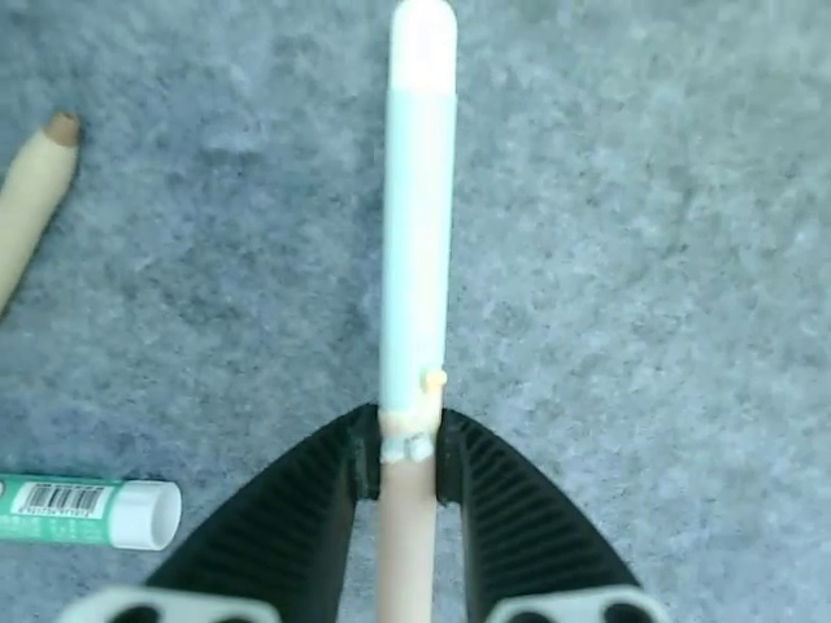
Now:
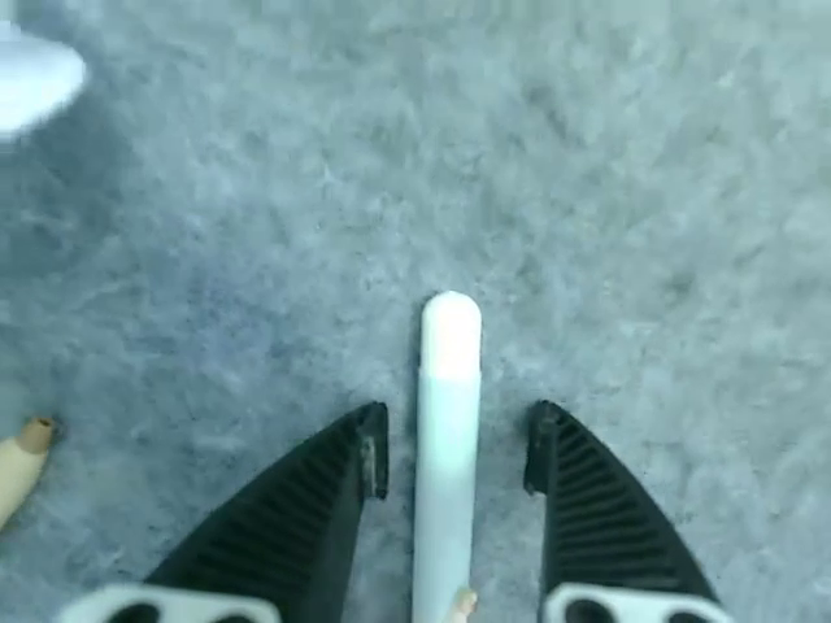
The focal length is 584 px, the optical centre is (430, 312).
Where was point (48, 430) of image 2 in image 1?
[73, 124]
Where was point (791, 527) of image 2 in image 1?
[790, 261]
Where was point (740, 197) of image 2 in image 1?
out of view
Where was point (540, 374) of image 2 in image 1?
[545, 84]
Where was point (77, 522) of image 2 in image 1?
[110, 226]
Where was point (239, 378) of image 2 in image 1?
[245, 79]
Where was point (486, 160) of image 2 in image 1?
out of view
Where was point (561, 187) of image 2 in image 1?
out of view
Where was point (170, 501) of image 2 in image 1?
[191, 209]
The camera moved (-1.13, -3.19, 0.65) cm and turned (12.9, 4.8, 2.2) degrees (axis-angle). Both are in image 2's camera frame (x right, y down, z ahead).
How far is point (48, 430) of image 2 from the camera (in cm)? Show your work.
Match in image 1: (73, 124)
Lens distortion: small
With the camera's turn undone = (73, 124) rotated by (-12.9, -4.8, -2.2) degrees = (15, 270)
Disparity in y = 270 - 430 = -160 px
Pixels from centre = 270 - 312 = -42 px
Depth = (focal length * move down - pixels from centre * move ahead) / disparity = (584 * (-3.19) - (-42) * 0.65) / (-160) = (-1862.96 - (-27.3)) / (-160) = -1835.66 / (-160) = 11.5 cm
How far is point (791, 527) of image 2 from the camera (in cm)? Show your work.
Match in image 1: (790, 261)
Lens distortion: small
With the camera's turn undone = (790, 261) rotated by (-12.9, -4.8, -2.2) degrees = (727, 380)
Disparity in y = 380 - 527 = -147 px
Pixels from centre = 380 - 312 = 68 px
Depth = (focal length * move down - pixels from centre * move ahead) / disparity = (584 * (-3.19) - 68 * 0.65) / (-147) = (-1862.96 - 44.2) / (-147) = -1907.16 / (-147) = 13.0 cm
